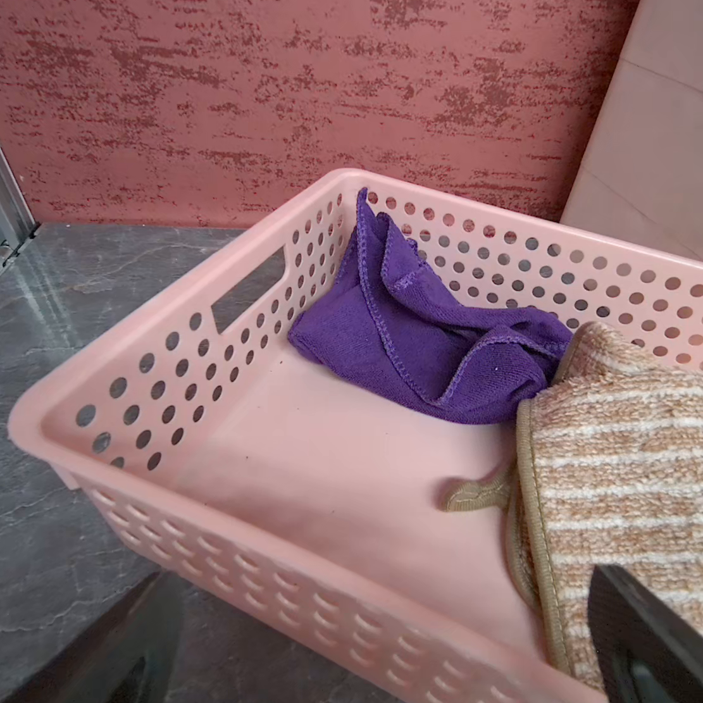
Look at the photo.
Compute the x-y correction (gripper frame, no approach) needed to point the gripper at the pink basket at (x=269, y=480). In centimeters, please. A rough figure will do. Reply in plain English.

The gripper should go 6 cm to the left and 7 cm down.

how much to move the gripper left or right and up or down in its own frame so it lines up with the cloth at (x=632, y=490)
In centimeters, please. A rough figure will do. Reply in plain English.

The sideways and vertical offset from the gripper's axis to the cloth at (x=632, y=490) is 11 cm to the right and 5 cm down.

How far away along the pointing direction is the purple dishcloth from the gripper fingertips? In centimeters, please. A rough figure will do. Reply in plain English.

About 17 cm, forward only.

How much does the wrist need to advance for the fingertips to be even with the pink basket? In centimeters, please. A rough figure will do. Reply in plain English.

Approx. 10 cm.

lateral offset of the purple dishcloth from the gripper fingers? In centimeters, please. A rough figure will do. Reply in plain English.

Maybe 4 cm to the right.

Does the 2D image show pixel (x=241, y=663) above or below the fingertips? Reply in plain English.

Pixel (x=241, y=663) appears below the fingertips in the 2D image.

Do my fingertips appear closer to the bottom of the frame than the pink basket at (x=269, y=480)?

Yes.

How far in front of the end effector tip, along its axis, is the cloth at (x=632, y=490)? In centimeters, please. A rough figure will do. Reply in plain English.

I'd say 7 cm.

